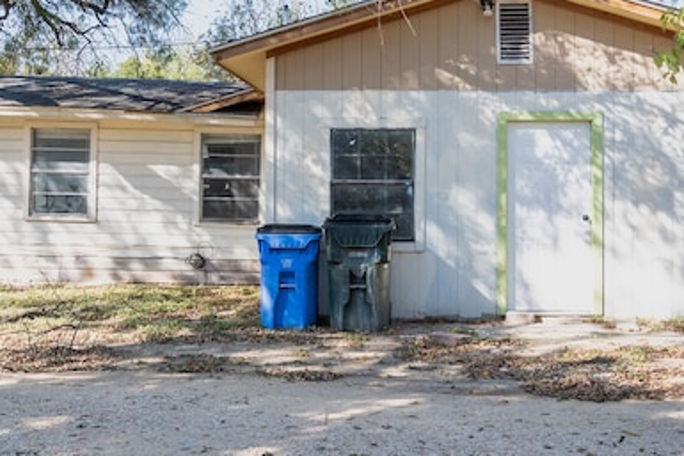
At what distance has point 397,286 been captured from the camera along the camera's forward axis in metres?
9.84

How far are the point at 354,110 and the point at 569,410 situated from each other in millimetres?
5105

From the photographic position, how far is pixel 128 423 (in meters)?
5.31

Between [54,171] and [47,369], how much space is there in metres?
6.89

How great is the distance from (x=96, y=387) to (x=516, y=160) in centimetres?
546

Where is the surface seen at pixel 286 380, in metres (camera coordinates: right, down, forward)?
(-0.42, 1.18, 6.71)

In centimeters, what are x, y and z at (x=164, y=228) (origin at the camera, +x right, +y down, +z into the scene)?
(-271, -1, 1325)

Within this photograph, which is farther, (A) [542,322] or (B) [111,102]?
(B) [111,102]

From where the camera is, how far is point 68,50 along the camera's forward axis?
57.1 ft

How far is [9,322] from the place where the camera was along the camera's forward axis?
30.4 feet

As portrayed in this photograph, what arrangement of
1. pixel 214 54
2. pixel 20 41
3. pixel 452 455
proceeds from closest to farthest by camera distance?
pixel 452 455 → pixel 214 54 → pixel 20 41

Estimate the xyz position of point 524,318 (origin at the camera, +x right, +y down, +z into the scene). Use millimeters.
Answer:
(2047, 1009, 9600)

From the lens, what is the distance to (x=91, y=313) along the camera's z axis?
9979mm

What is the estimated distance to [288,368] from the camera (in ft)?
23.6

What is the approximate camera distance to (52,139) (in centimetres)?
1324

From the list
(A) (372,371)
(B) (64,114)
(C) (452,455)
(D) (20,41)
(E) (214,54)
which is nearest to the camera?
(C) (452,455)

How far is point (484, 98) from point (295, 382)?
4579 mm

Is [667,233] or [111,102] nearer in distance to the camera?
[667,233]

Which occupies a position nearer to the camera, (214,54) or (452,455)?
(452,455)

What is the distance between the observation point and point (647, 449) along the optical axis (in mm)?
4781

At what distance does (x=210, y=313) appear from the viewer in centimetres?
1019

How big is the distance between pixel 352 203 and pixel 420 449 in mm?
5407

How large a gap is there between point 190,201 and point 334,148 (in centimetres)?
402
